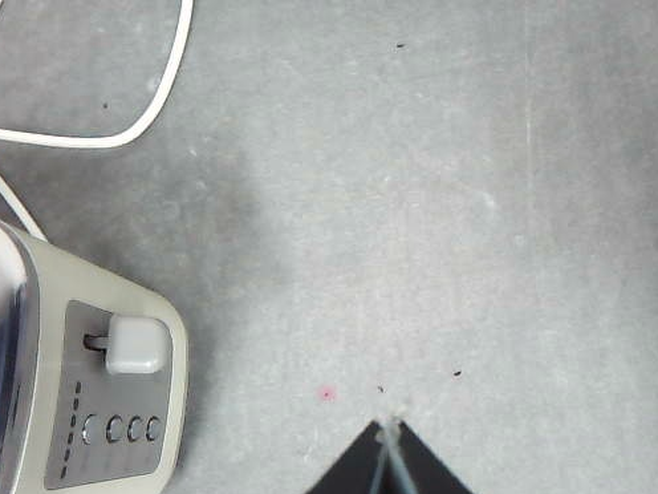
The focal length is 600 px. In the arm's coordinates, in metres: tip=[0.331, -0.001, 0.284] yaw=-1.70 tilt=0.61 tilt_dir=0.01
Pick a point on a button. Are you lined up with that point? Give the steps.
Button: pixel (117, 425)
Where the gripper would land, going straight down: (431, 448)
Offset right in the image ≈ -0.152 m
Offset up in the image ≈ 0.008 m
Image right, in the arm's axes = (cos(yaw), sin(yaw)) = (cos(-1.70), sin(-1.70)) = (-0.129, -0.992)
Image up, in the arm's axes = (-sin(yaw), cos(yaw)) = (0.992, -0.129)
Move = offset right × image right + offset up × image up = -0.152 × (-0.129, -0.992) + 0.008 × (0.992, -0.129) = (0.028, 0.150) m
Goal = tip + move = (0.331, -0.001) + (0.028, 0.150) = (0.359, 0.149) m
Distance to move = √(0.028² + 0.150²) = 0.153 m
Lined up (within 0.02 m)? 0.153 ≥ 0.02, so no
